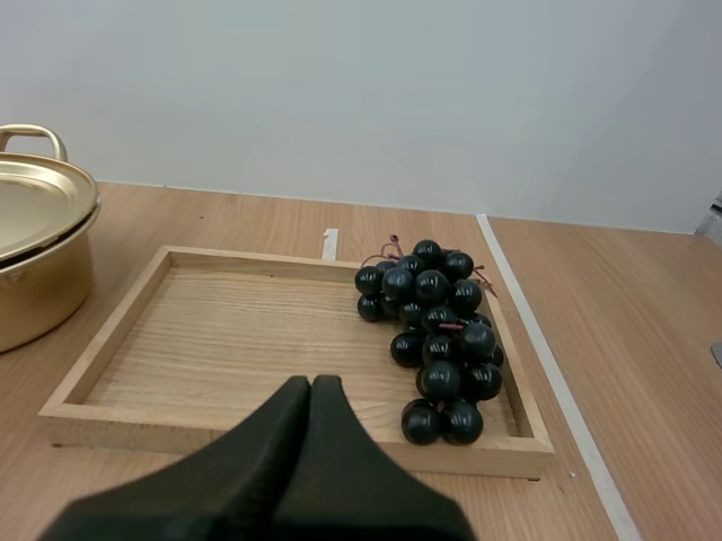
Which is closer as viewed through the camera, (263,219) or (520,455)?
(520,455)

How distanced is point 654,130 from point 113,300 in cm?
52.2

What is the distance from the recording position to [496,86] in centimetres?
41.4

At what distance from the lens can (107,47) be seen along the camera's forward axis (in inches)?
15.45

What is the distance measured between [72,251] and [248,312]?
0.386 ft

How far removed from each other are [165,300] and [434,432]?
0.21 metres

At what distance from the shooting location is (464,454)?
22.5 cm

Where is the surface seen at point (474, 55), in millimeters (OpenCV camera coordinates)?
(102, -202, 399)

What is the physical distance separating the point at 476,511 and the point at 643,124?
41.4cm

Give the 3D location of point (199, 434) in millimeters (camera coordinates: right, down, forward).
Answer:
(-83, 80, 219)

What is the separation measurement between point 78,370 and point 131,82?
0.982 feet

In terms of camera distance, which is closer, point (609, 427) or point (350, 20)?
point (609, 427)

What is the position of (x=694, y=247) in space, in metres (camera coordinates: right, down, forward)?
(0.367, -0.031, 0.480)

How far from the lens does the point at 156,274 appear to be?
317 millimetres

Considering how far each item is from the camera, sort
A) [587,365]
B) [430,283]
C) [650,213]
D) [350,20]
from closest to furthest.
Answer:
[430,283] < [587,365] < [350,20] < [650,213]

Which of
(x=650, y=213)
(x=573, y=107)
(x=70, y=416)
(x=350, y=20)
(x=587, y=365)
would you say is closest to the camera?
(x=70, y=416)

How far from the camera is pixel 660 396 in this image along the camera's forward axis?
29.4 cm

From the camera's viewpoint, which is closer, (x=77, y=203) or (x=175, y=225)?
(x=77, y=203)

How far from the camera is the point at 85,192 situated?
293 mm

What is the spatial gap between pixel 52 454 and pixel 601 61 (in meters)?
0.51

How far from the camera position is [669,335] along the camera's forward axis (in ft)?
1.15

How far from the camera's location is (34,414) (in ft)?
0.78

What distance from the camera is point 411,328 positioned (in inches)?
11.04
